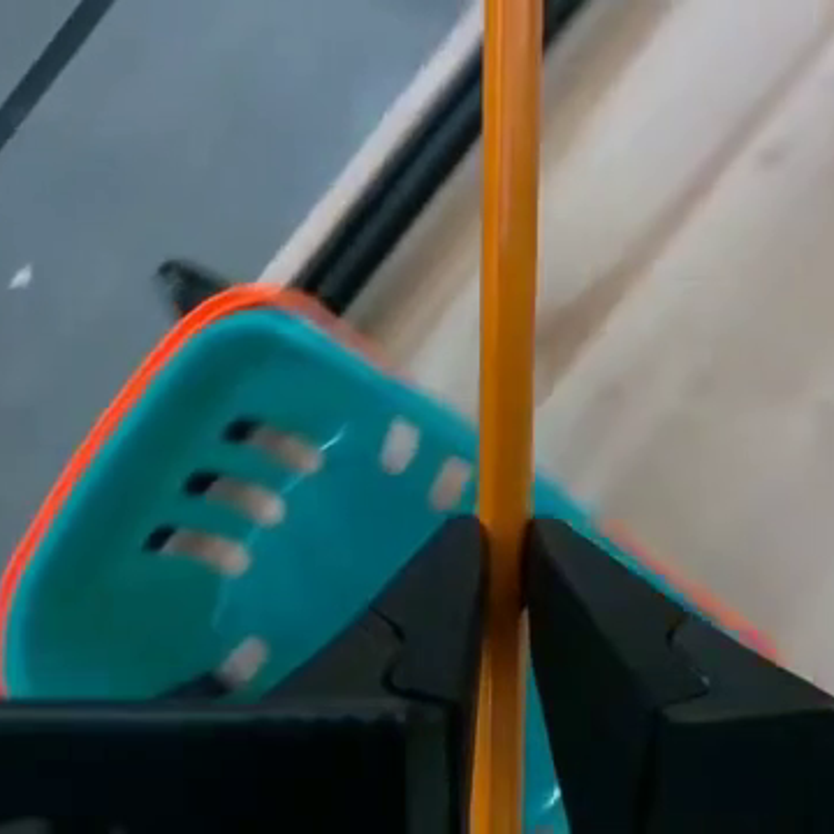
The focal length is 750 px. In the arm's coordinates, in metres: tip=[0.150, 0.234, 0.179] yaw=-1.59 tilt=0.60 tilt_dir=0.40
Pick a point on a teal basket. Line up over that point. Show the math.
Teal basket: pixel (274, 478)
Spot straight below the gripper: (609, 565)
Offset right in the image ≈ -0.140 m
Offset up in the image ≈ 0.037 m
Image right, in the arm's axes = (cos(yaw), sin(yaw)) = (cos(-1.59), sin(-1.59)) = (-0.019, -1.000)
Image up, in the arm's axes = (-sin(yaw), cos(yaw)) = (1.000, -0.019)
Move = offset right * image right + offset up * image up = -0.140 * (-0.019, -1.000) + 0.037 * (1.000, -0.019) = (0.040, 0.139) m
Goal = tip + move = (0.150, 0.234) + (0.040, 0.139) = (0.190, 0.373) m
Length of the move = sqrt(0.040^2 + 0.139^2) = 0.145 m
Lined up already (within 0.02 m)? 0.145 >= 0.02, so no
